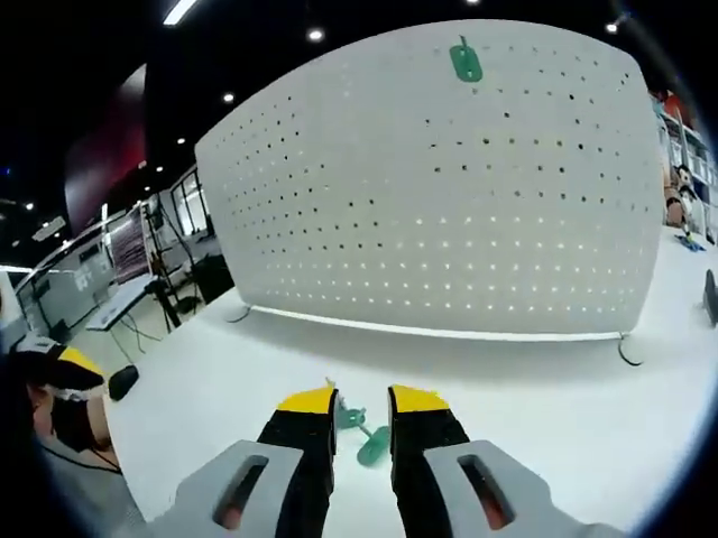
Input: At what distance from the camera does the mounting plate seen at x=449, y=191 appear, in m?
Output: Maybe 0.210 m.
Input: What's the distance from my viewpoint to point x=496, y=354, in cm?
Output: Point x=496, y=354 sits about 23.8 cm away.
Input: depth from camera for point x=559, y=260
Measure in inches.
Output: Depth: 7.3 in.
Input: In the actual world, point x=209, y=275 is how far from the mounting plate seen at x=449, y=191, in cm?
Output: Estimated: 270.1 cm.
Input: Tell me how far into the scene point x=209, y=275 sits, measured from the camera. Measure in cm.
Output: Roughly 223.2 cm from the viewpoint.
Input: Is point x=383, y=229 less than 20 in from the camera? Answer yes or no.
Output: yes
